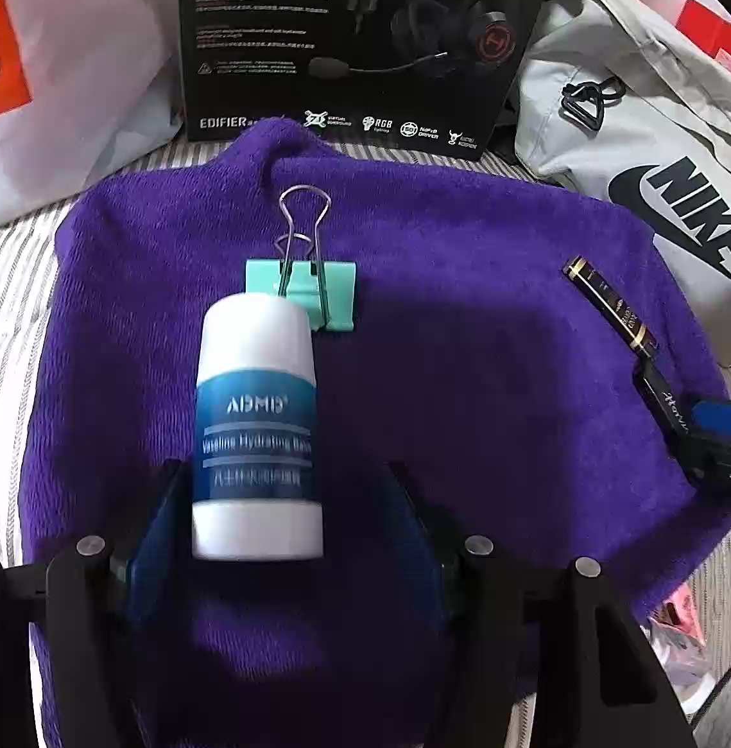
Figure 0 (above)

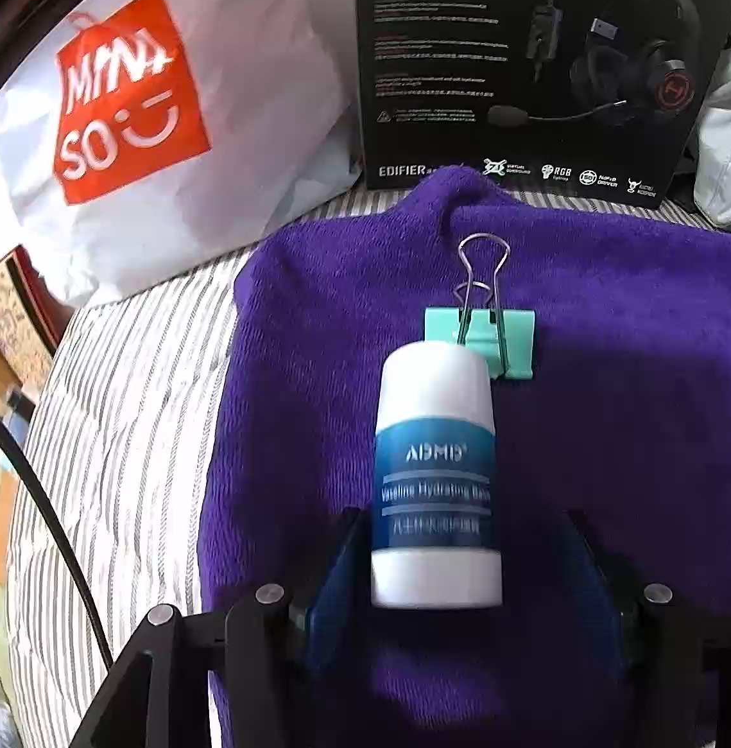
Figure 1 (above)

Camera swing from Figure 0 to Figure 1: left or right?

left

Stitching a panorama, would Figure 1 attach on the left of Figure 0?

yes

